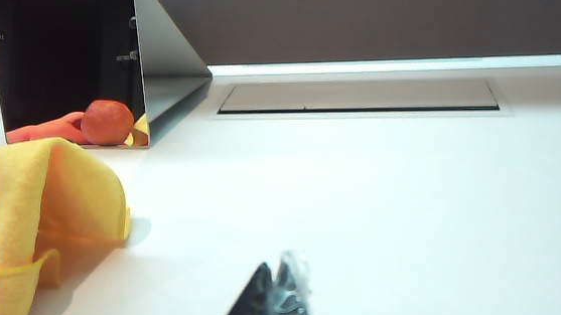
How much is the width of the orange fruit? A rough figure will do. Write numbers in words.
seven centimetres
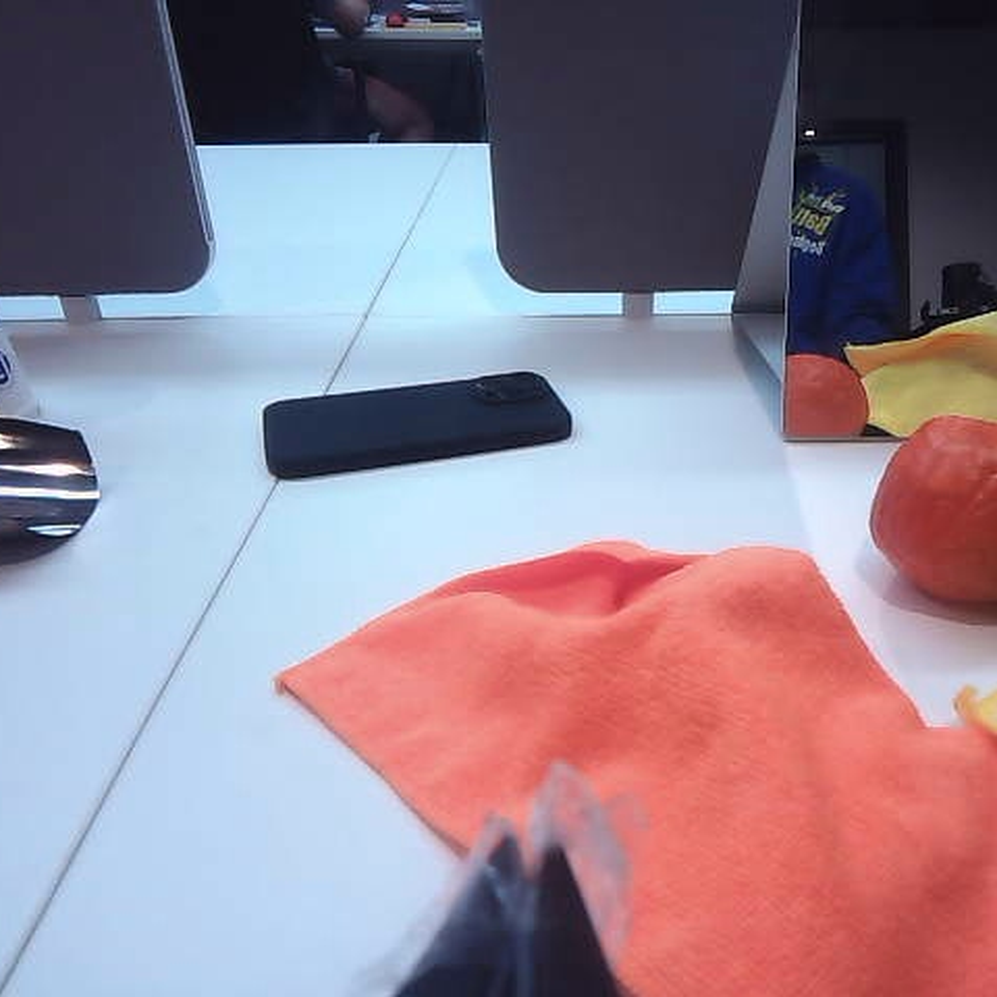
How much is the width of the blue cloth located at (842, 281)? A rough figure will do. Write numbers in words.
five centimetres
